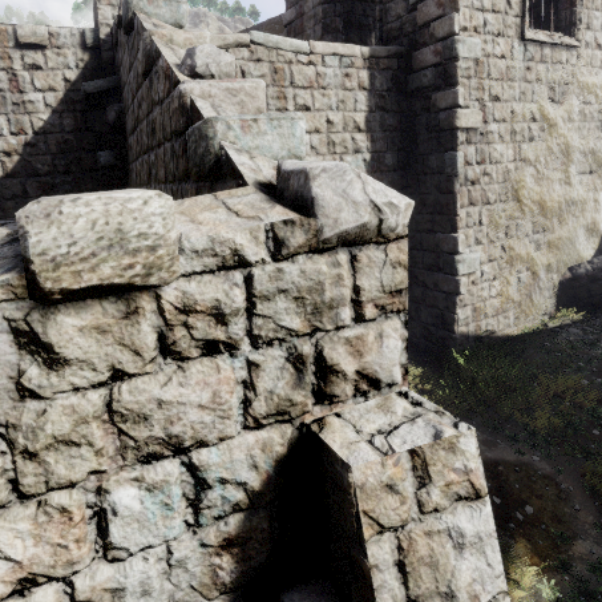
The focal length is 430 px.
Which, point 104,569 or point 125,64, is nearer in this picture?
point 104,569

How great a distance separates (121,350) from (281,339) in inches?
33.4

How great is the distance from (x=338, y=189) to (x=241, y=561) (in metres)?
2.22

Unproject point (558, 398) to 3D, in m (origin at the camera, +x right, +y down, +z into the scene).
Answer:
(4.70, 1.72, 8.60)

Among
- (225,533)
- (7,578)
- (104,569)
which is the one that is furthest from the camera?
(225,533)

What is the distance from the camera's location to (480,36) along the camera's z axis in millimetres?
8084

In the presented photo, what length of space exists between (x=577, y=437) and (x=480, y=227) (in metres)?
4.09

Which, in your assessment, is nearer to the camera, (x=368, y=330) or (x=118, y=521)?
(x=118, y=521)

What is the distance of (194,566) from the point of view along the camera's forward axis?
2.50 metres

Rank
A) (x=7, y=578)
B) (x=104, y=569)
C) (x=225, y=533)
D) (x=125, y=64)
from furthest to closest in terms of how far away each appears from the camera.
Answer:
(x=125, y=64), (x=225, y=533), (x=104, y=569), (x=7, y=578)

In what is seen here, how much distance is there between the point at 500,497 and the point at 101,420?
642 cm

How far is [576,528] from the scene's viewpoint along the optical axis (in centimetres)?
632

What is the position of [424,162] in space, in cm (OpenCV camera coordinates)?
(259, -297, 904)

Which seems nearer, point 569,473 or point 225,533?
point 225,533

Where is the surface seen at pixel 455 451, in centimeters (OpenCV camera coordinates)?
(81, 78, 247)

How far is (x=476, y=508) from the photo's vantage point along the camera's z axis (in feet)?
8.21

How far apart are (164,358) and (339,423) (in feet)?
3.61

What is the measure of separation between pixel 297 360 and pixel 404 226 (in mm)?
1043

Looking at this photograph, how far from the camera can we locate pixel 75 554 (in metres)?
2.16

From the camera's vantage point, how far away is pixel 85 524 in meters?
2.15

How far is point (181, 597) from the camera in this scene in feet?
8.21

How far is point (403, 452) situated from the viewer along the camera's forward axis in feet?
7.70

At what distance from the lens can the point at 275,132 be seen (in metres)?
3.35
